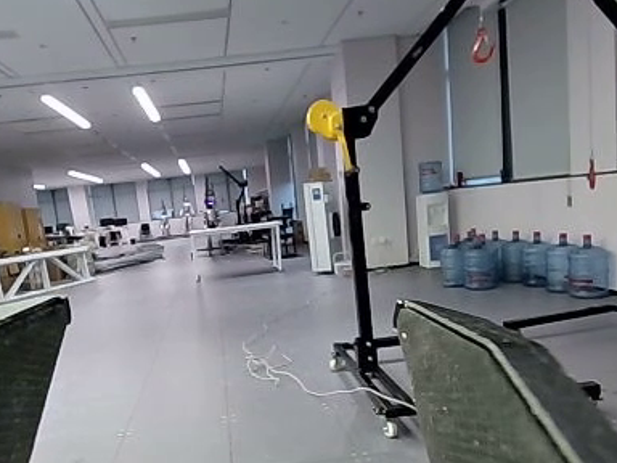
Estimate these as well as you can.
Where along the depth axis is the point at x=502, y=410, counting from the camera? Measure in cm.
6.5 centimetres
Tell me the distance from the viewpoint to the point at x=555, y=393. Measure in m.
0.062 metres
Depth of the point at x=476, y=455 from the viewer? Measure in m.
0.071 metres
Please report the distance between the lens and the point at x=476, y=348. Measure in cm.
7.1 centimetres
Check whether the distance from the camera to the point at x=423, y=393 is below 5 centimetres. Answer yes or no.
No
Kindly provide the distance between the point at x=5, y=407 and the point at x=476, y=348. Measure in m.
0.069 metres
